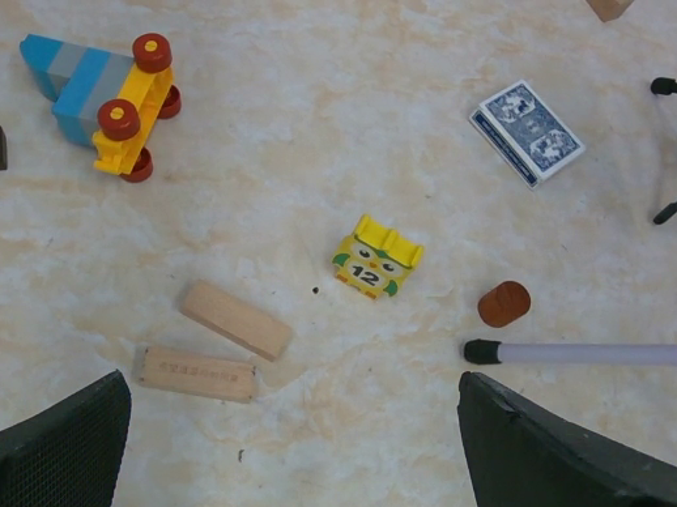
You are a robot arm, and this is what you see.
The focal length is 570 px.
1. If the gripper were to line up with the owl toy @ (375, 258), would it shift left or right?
Easy: right.
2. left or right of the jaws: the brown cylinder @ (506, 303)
For the brown cylinder @ (506, 303), it's right.
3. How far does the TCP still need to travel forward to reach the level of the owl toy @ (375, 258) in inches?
Approx. 7.7 in.
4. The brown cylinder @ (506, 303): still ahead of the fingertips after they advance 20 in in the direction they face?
no
